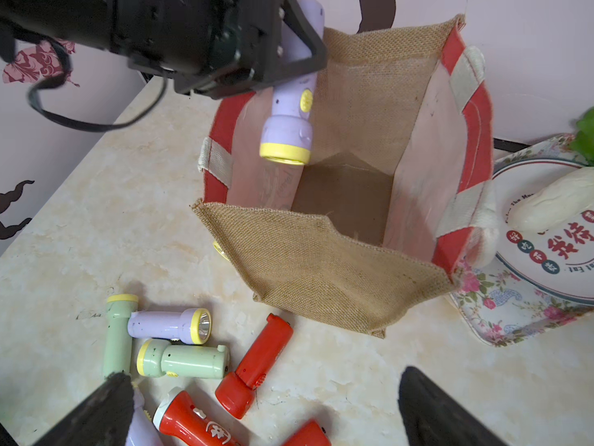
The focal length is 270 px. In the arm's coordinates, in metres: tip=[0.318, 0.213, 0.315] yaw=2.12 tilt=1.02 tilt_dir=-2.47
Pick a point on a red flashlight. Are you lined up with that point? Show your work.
Red flashlight: at (236, 388)
Spot straight below the gripper: (312, 403)
Error right in the image ≈ -0.090 m
Error up in the image ≈ 0.013 m
Image right, in the arm's axes = (cos(yaw), sin(yaw)) = (cos(2.12), sin(2.12)) = (-0.522, 0.853)
Image up, in the arm's axes = (-sin(yaw), cos(yaw)) = (-0.853, -0.522)
Move = error right · image right + error up · image up = -0.090 · (-0.522, 0.853) + 0.013 · (-0.853, -0.522) = (0.036, -0.084) m
Goal = tip + move = (0.318, 0.213) + (0.036, -0.084) = (0.354, 0.129) m
Length of the move = √(0.036² + (-0.084)²) = 0.091 m
Lined up (within 0.02 m)? 0.091 ≥ 0.02, so no
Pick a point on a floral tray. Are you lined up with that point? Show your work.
Floral tray: at (507, 310)
Spot straight below the gripper: (312, 403)
Error right in the image ≈ 0.256 m
Error up in the image ≈ 0.097 m
Image right, in the arm's axes = (cos(yaw), sin(yaw)) = (cos(2.12), sin(2.12)) = (-0.522, 0.853)
Image up, in the arm's axes = (-sin(yaw), cos(yaw)) = (-0.853, -0.522)
Move = error right · image right + error up · image up = 0.256 · (-0.522, 0.853) + 0.097 · (-0.853, -0.522) = (-0.216, 0.168) m
Goal = tip + move = (0.318, 0.213) + (-0.216, 0.168) = (0.102, 0.381) m
Length of the move = √((-0.216)² + 0.168²) = 0.274 m
Lined up (within 0.02 m)? 0.274 ≥ 0.02, so no
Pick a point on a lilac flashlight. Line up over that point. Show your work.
Lilac flashlight: at (287, 132)
Spot straight below the gripper: (312, 403)
Error right in the image ≈ 0.006 m, ignoring height (the point only appears left of the landing spot because of the viewpoint)
Error up in the image ≈ 0.188 m
Image right, in the arm's axes = (cos(yaw), sin(yaw)) = (cos(2.12), sin(2.12)) = (-0.522, 0.853)
Image up, in the arm's axes = (-sin(yaw), cos(yaw)) = (-0.853, -0.522)
Move = error right · image right + error up · image up = 0.006 · (-0.522, 0.853) + 0.188 · (-0.853, -0.522) = (-0.163, -0.093) m
Goal = tip + move = (0.318, 0.213) + (-0.163, -0.093) = (0.155, 0.120) m
Length of the move = √((-0.163)² + (-0.093)²) = 0.188 m
Lined up before moving (within 0.02 m)? 0.188 ≥ 0.02, so no
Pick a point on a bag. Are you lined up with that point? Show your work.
Bag: at (385, 176)
Spot straight below the gripper: (312, 403)
Error right in the image ≈ 0.145 m
Error up in the image ≈ 0.302 m
Image right, in the arm's axes = (cos(yaw), sin(yaw)) = (cos(2.12), sin(2.12)) = (-0.522, 0.853)
Image up, in the arm's axes = (-sin(yaw), cos(yaw)) = (-0.853, -0.522)
Move = error right · image right + error up · image up = 0.145 · (-0.522, 0.853) + 0.302 · (-0.853, -0.522) = (-0.333, -0.034) m
Goal = tip + move = (0.318, 0.213) + (-0.333, -0.034) = (-0.015, 0.179) m
Length of the move = √((-0.333)² + (-0.034)²) = 0.335 m
Lined up (within 0.02 m)? 0.335 ≥ 0.02, so no
